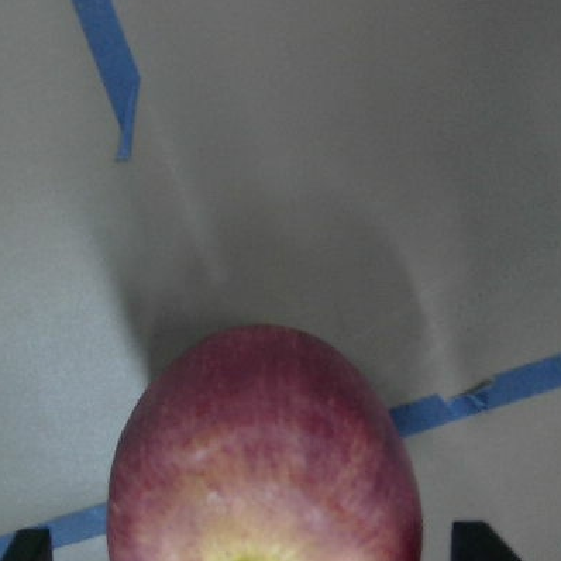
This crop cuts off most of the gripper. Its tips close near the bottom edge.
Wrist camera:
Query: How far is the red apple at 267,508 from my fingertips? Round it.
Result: ~0.04 m
